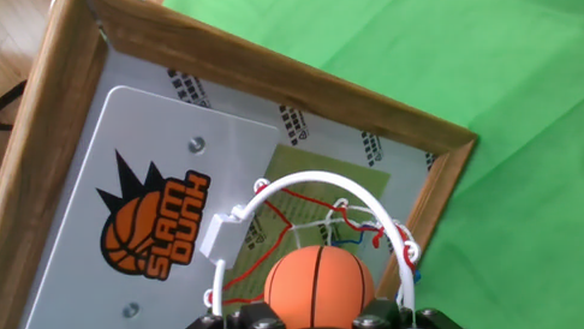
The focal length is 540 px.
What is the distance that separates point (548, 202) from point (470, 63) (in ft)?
0.46

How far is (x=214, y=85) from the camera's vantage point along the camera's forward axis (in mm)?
331

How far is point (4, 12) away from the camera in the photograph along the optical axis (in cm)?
187.2

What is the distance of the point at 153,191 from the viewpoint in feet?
1.08

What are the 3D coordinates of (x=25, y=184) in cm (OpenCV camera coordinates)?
(-13.7, 1.0, 29.2)

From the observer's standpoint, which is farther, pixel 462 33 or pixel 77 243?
pixel 462 33

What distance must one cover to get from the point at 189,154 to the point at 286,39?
0.850 feet

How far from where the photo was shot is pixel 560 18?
0.45m

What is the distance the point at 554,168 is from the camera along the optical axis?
0.46 metres

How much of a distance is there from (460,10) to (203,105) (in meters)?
0.28

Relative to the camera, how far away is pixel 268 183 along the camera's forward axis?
352 mm

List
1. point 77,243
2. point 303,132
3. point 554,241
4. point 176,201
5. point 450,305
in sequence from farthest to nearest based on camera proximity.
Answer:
point 450,305
point 554,241
point 303,132
point 176,201
point 77,243

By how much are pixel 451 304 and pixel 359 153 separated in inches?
7.19

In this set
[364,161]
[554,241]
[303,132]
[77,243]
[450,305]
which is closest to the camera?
[77,243]

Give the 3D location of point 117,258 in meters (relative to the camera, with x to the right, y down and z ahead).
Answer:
(-0.104, 0.056, 0.335)

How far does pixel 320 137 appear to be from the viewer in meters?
0.39

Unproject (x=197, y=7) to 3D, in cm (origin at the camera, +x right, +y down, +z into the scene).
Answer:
(-10.2, -17.0, 59.8)

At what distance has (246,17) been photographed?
1.881 feet

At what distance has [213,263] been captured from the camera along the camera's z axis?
0.38 meters

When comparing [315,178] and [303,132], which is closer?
[315,178]

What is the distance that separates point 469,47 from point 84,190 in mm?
346

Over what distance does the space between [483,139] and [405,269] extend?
238mm
